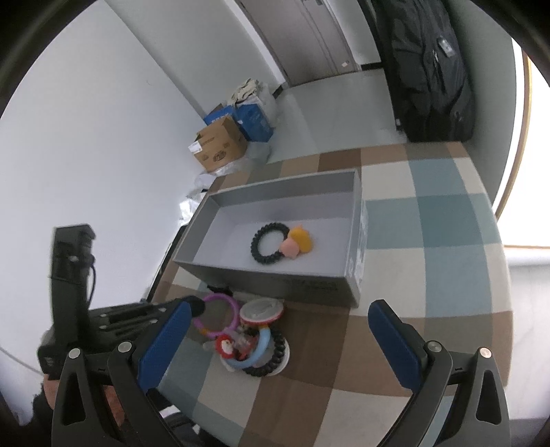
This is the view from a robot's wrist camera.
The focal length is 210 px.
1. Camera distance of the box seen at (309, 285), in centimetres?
14.0 centimetres.
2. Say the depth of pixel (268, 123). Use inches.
53.1 inches.
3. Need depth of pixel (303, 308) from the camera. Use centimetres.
18.2 centimetres.
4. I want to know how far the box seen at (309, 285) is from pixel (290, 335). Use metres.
0.062 metres.
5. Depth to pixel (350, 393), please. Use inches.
4.7 inches.
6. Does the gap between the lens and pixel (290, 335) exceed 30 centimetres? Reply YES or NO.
NO.
